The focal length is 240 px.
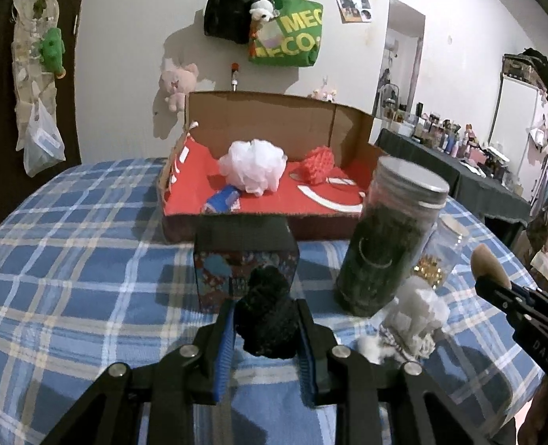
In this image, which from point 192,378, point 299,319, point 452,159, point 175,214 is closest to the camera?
point 192,378

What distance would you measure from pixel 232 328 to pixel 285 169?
0.385 metres

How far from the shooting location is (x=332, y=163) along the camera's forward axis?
418 millimetres

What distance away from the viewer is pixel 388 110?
4.221 feet

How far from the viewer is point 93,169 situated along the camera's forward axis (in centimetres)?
39.9

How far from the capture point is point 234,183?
13.14 inches

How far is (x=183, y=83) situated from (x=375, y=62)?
106.5 cm

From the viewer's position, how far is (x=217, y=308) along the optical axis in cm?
17.4

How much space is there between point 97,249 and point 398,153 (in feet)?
4.579

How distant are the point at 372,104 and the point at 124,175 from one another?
1392mm

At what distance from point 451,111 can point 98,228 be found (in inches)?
81.05

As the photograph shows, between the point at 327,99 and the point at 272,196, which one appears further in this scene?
the point at 327,99

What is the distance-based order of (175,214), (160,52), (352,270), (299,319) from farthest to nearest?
(160,52) → (175,214) → (352,270) → (299,319)

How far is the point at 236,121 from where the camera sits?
42.6cm

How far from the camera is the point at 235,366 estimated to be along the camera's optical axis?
141 millimetres

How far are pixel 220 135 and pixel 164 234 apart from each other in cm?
25.8

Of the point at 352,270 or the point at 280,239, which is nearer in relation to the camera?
the point at 280,239

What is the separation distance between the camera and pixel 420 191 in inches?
5.11

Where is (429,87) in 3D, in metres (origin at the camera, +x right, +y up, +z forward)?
(1.056, 0.942, 1.205)

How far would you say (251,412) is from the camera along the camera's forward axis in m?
0.115

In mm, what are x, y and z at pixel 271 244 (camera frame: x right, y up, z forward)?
(-2, -14, 157)

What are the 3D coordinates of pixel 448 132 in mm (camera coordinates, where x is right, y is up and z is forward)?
(1166, 635, 1239)

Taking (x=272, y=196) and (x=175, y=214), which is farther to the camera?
(x=272, y=196)
